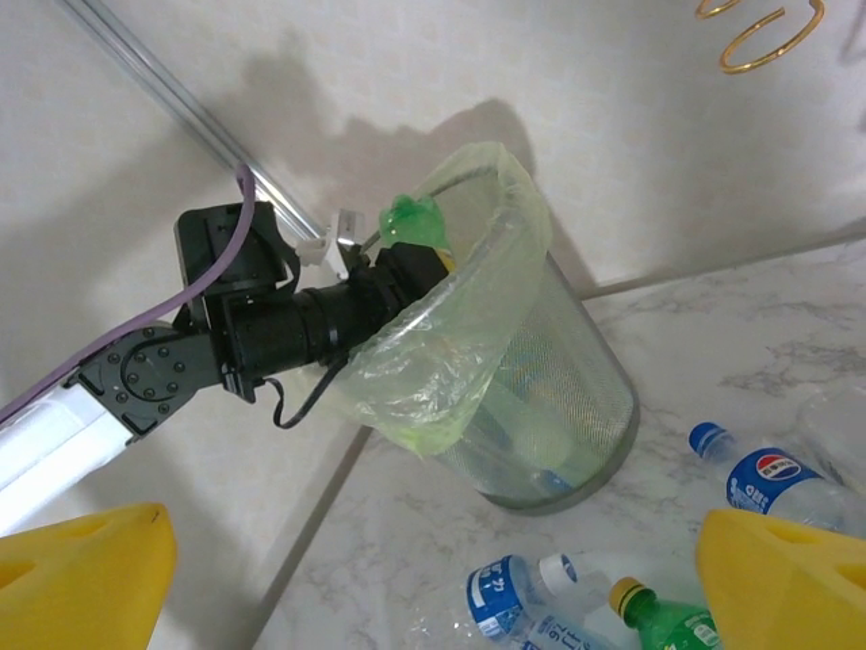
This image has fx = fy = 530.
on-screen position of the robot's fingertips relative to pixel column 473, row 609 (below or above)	above
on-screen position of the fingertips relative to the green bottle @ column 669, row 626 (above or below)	above
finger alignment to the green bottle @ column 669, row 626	154 mm right; 253 mm down
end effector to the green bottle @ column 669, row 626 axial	168 mm
